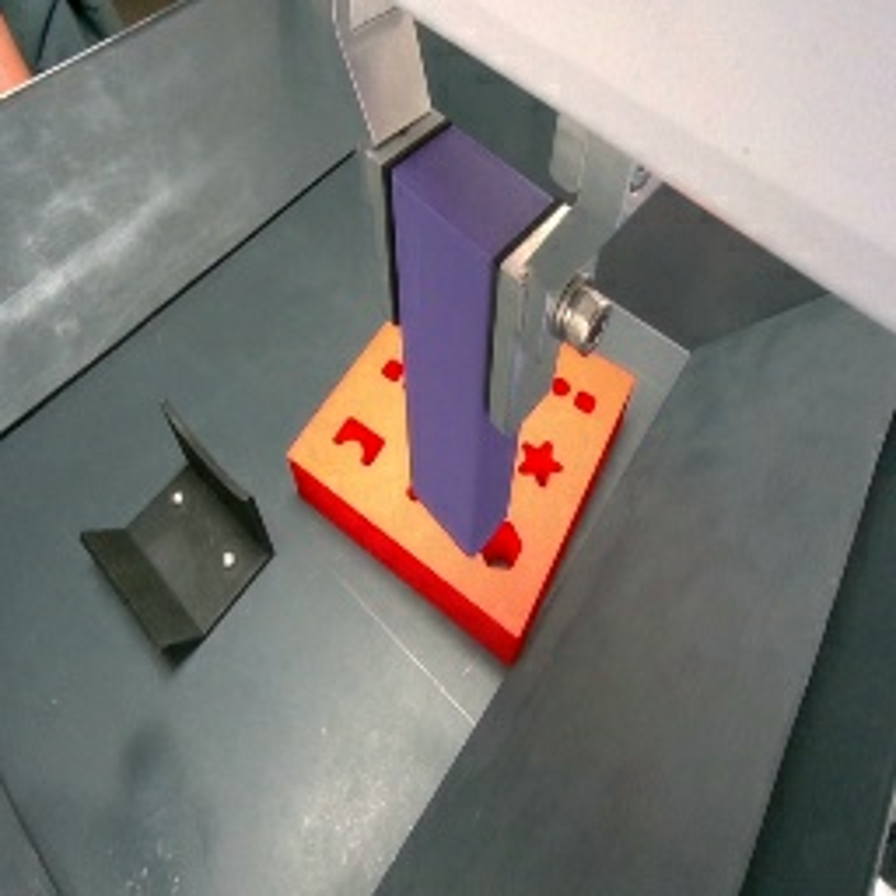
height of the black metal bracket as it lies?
5.3 centimeters.

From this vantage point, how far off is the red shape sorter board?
47.2 centimeters.

